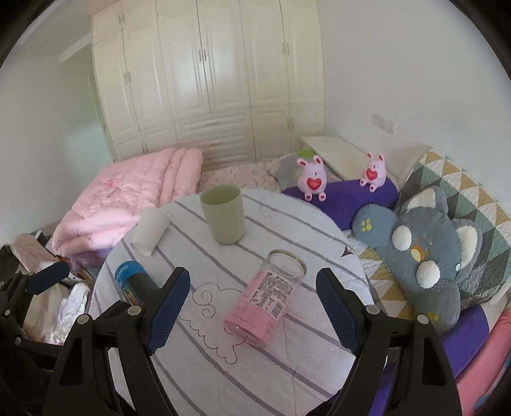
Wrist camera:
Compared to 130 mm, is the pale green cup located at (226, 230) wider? No
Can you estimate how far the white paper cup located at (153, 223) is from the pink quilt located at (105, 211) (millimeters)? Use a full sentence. The real-world distance between the pink quilt located at (105, 211) and the white paper cup located at (153, 223) is approximately 679 mm.
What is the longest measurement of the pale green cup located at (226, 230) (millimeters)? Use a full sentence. The true length of the pale green cup located at (226, 230), not its pixel size, is 114 mm.
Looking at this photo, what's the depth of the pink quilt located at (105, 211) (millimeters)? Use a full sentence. Relative to the camera, the pink quilt located at (105, 211) sits at a depth of 792 mm.
